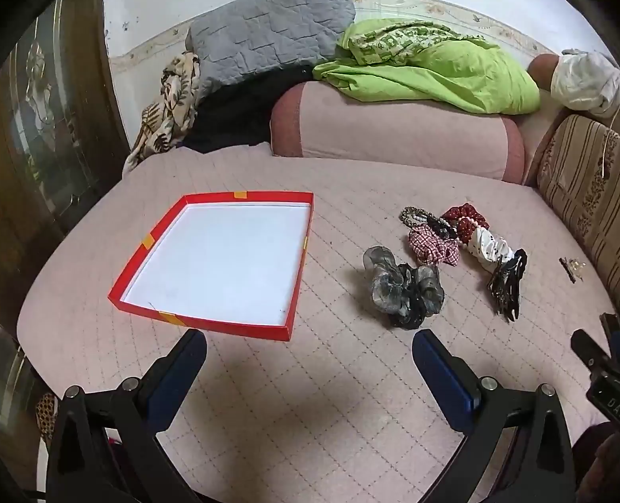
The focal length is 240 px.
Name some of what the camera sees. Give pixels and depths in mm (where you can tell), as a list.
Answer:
- grey quilt (264, 35)
- shallow red tray (143, 249): 328 mm
- bead bracelet (415, 216)
- white scrunchie (490, 245): 281 mm
- red-checked scrunchie (433, 246): 313 mm
- dark wooden cabinet (54, 134)

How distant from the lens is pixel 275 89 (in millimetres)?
606

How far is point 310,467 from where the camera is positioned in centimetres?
14.8

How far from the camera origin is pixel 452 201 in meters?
0.441

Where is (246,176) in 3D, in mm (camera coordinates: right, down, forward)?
(-150, -178, 547)

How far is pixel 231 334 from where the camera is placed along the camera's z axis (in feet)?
0.809

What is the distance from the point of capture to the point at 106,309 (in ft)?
0.875

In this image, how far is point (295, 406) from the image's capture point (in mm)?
191

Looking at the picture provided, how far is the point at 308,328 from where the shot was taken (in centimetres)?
25.6

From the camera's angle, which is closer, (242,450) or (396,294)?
(242,450)

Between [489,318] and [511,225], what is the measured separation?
26.9 cm

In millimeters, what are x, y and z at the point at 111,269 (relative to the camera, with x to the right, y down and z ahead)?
(-354, 28, 330)

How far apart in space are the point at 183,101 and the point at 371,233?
29.71 inches

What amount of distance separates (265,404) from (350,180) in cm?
44.7

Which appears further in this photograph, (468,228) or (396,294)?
(468,228)

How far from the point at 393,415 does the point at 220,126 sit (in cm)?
81.4

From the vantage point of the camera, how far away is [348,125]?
0.581 m

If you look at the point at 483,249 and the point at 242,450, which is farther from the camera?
the point at 483,249
